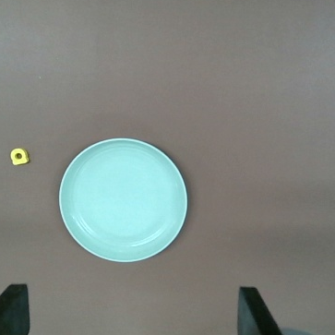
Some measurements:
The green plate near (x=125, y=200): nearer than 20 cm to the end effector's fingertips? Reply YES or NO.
NO.
